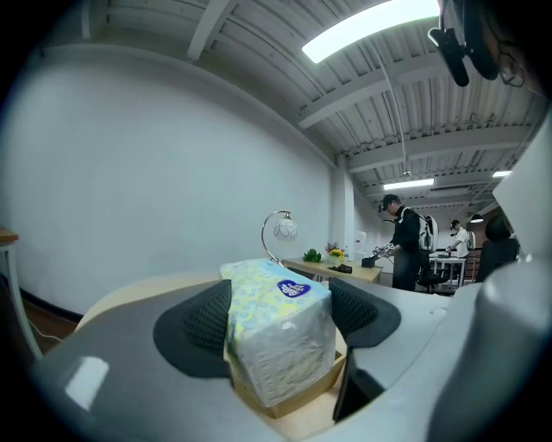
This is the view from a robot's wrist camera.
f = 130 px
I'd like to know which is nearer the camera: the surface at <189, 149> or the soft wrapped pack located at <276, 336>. soft wrapped pack located at <276, 336>
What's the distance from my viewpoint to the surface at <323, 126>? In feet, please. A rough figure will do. 7
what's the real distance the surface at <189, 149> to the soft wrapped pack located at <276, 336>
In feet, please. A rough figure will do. 5
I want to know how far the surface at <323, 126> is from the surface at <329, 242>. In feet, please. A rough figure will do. 7
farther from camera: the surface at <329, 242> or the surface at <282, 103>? surface at <329, 242>
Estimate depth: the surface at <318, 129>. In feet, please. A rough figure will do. 7
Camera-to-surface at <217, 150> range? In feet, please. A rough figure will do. 4
